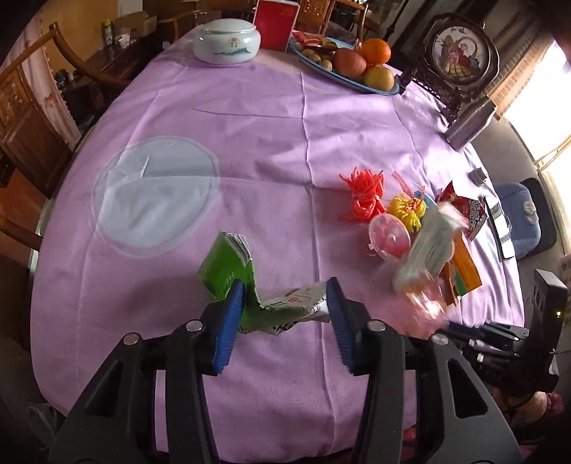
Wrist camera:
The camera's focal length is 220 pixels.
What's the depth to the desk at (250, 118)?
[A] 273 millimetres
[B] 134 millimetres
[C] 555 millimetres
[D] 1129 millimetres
A
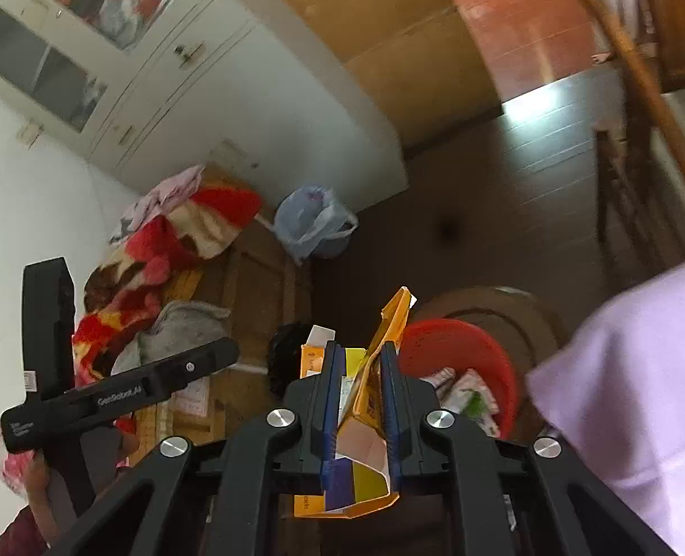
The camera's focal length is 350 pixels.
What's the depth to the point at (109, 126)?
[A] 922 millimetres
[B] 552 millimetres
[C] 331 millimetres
A
